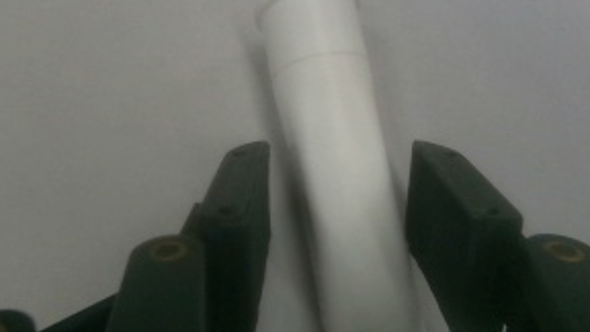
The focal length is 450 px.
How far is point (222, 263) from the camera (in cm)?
6.7
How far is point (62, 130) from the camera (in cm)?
11.9
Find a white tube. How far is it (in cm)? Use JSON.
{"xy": [308, 13], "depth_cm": 9.8}
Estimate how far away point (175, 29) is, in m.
0.127
